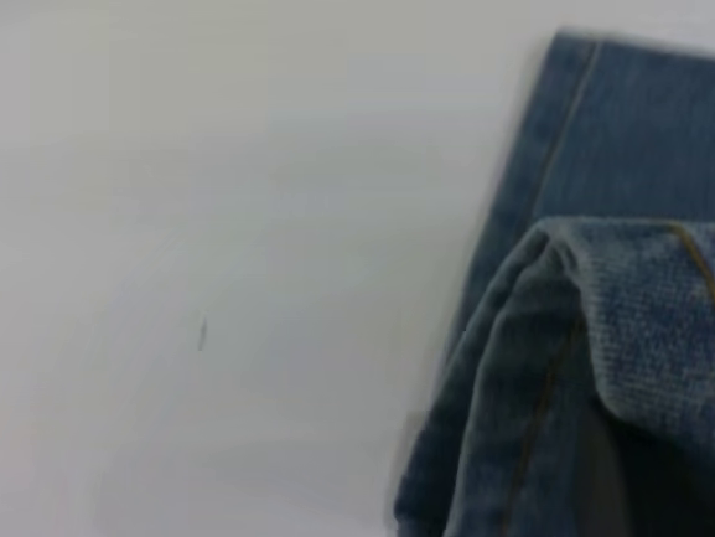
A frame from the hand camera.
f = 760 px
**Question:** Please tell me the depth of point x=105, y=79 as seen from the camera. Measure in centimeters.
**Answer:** Maybe 29.4 cm.

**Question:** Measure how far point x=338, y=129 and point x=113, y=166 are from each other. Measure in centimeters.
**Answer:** Roughly 8.3 cm in a straight line.

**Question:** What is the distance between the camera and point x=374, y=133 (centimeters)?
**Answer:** 27.3 cm, roughly.

